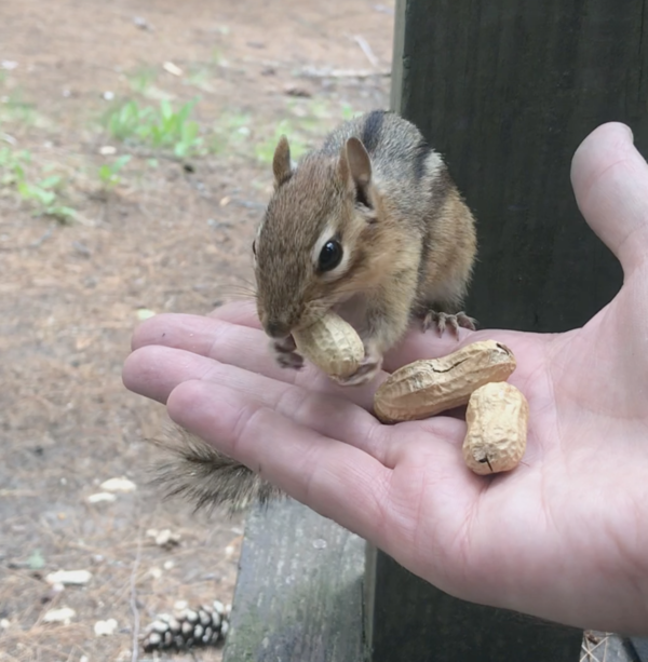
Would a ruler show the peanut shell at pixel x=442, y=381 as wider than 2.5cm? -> no
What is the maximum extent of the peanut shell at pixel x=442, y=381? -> 4.1cm
